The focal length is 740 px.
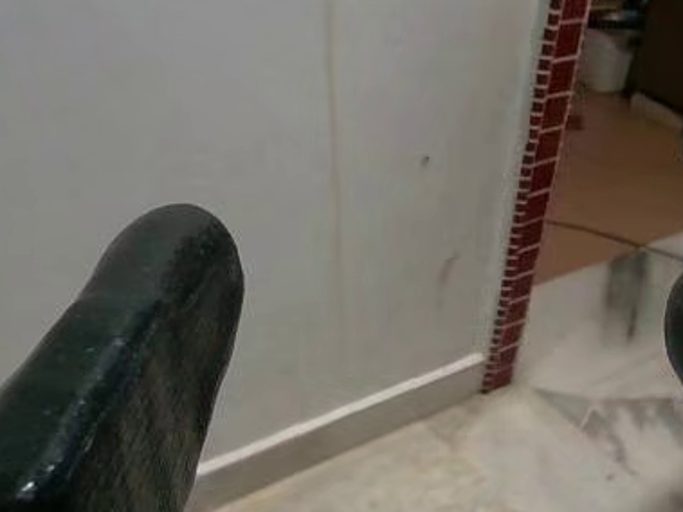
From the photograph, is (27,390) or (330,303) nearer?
(27,390)

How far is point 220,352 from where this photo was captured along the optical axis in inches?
3.88

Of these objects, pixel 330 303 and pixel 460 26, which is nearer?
pixel 460 26

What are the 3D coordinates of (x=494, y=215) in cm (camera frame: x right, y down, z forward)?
(22.2, -5.8, 104.3)

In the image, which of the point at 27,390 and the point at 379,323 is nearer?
the point at 27,390

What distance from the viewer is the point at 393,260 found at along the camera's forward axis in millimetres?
988

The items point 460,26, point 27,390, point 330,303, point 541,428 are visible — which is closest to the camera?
point 27,390

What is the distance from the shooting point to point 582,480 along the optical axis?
1094 millimetres

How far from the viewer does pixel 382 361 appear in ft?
3.56

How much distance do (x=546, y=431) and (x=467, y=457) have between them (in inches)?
5.70

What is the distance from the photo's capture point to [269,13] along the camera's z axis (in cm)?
73.3

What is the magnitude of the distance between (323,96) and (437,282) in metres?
0.36

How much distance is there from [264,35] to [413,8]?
0.18 meters

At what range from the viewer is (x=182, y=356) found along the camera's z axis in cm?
8.1

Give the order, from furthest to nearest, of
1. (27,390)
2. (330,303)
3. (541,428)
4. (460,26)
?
(541,428) → (330,303) → (460,26) → (27,390)

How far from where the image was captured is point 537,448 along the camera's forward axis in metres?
1.14

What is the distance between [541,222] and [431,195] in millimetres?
212

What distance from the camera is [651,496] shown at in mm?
1070

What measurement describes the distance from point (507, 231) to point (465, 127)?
20.3 centimetres

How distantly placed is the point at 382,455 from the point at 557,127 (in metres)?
0.56

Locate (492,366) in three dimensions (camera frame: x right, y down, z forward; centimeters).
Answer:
(25.0, 18.4, 119.3)

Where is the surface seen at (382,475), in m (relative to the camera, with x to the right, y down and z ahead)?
(0.063, 0.330, 1.107)

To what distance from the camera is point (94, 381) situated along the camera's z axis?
66 millimetres
